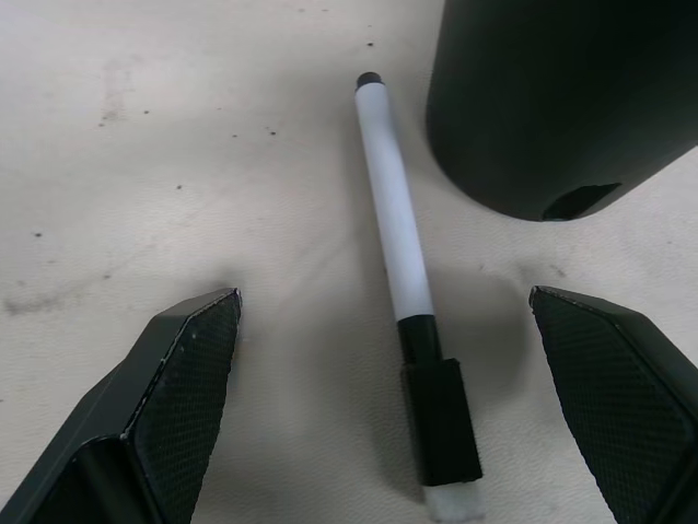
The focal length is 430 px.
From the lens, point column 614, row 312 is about 7.6 cm away.
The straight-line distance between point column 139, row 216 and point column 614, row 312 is 11.7 cm.
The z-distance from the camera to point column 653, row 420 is 6.2 cm.
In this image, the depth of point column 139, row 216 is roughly 12.1 cm.
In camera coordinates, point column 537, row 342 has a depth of 10.9 cm.
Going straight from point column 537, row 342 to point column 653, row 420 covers 4.7 cm.
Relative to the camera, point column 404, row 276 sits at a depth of 10.3 cm.
